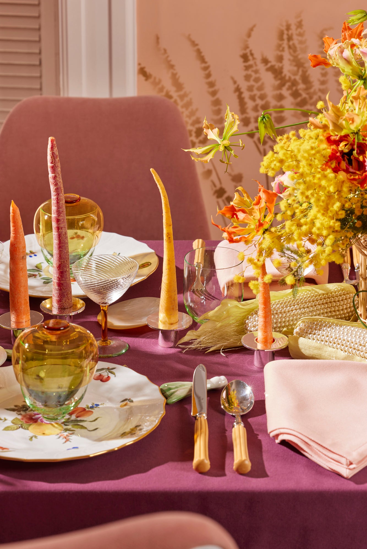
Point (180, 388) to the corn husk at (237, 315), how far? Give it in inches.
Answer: 5.9 in
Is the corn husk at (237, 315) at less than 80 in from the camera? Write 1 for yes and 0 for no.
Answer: 1
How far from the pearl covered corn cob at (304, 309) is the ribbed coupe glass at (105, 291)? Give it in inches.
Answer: 9.9 in
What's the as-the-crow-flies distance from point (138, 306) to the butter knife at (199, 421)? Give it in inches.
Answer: 11.9 in
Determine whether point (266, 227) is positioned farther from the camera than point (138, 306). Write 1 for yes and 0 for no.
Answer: 0
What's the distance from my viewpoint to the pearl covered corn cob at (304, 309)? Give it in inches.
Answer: 41.3 in
